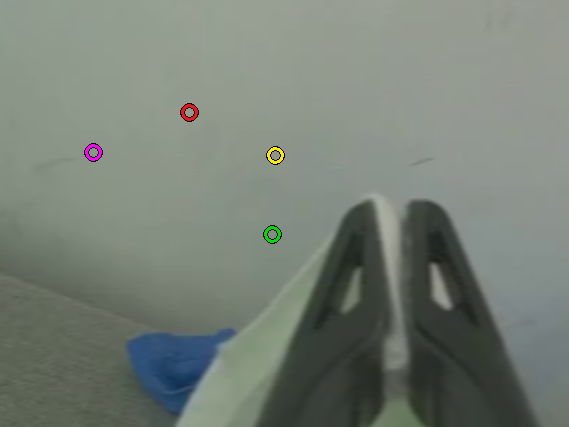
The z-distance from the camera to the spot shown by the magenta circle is 44.9cm.
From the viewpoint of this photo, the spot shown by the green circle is 46.7cm away.
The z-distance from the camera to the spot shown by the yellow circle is 42.8cm.
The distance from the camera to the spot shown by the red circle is 41.9cm.
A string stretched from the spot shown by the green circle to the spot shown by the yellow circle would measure 6.3cm.
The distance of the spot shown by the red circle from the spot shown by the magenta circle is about 7.1cm.
